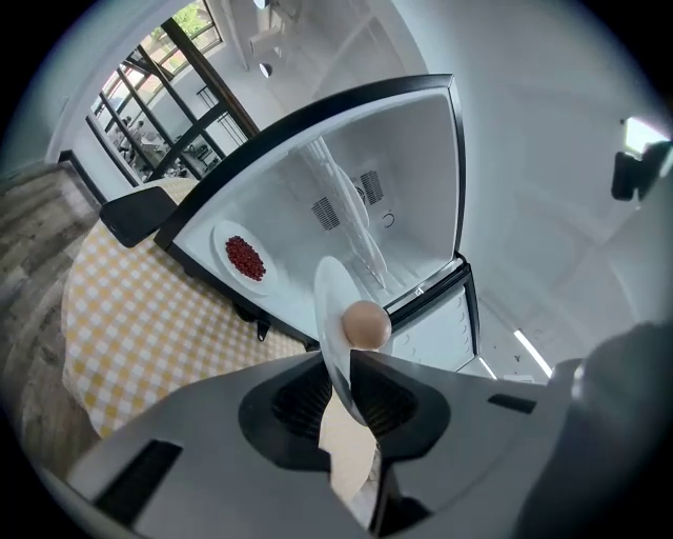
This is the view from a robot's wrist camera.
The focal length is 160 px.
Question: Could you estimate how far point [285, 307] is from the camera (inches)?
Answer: ~12 inches

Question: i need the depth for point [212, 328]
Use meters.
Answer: ~0.19 meters

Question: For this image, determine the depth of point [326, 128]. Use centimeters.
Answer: ~14 centimeters

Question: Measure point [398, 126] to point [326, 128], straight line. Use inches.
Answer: ~8 inches

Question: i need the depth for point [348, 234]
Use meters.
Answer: ~0.47 meters

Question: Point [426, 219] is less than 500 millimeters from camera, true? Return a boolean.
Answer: true

